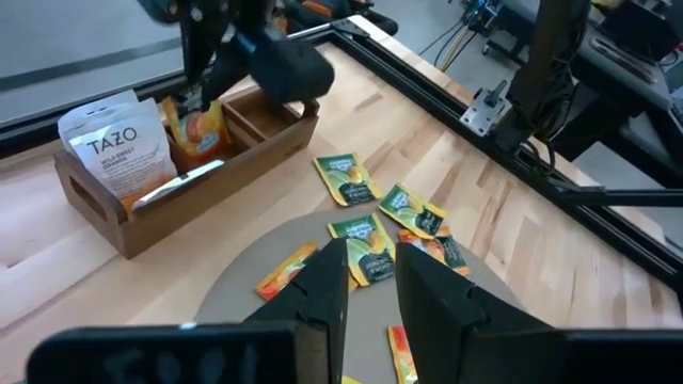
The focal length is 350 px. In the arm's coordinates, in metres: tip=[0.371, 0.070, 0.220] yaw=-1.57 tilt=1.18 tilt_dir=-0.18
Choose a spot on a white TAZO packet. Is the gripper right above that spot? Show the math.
White TAZO packet: at (117, 144)
Where the gripper would land: below the picture
Offset right in the picture ≈ -0.142 m
Offset up in the picture ≈ 0.146 m
Picture right, in the arm's axes = (cos(yaw), sin(yaw)) = (cos(-1.57), sin(-1.57)) = (0.001, -1.000)
Picture up, in the arm's axes = (-sin(yaw), cos(yaw)) = (1.000, 0.001)
Move = offset right × picture right + offset up × picture up = -0.142 × (0.001, -1.000) + 0.146 × (1.000, 0.001) = (0.146, 0.142) m
Target = tip + move = (0.371, 0.070) + (0.146, 0.142) = (0.517, 0.212) m
Length of the move = √(0.146² + 0.142²) = 0.204 m
Lined up (within 0.02 m)? 0.204 ≥ 0.02, so no
